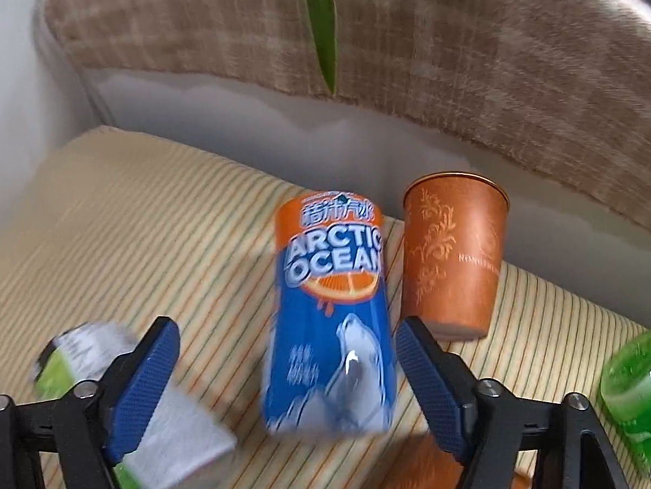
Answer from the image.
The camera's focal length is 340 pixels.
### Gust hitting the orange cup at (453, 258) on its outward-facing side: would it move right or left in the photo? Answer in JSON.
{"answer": "left"}

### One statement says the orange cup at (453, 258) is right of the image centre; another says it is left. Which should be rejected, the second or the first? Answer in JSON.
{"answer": "the second"}

